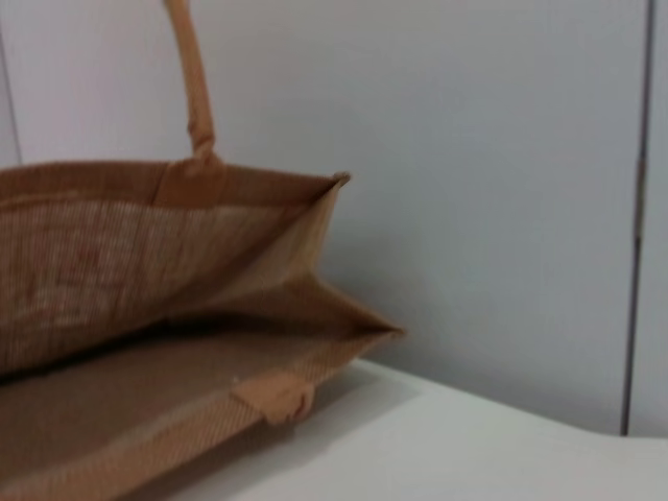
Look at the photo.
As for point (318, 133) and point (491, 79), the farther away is point (318, 133).
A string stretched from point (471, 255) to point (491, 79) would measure 0.112 m.
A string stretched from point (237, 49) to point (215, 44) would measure 0.028 m.
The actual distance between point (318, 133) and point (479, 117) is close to 0.140 m.
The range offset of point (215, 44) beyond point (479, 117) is 0.145 m.
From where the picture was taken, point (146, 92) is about 0.597 m away.
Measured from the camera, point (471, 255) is 0.417 m away.
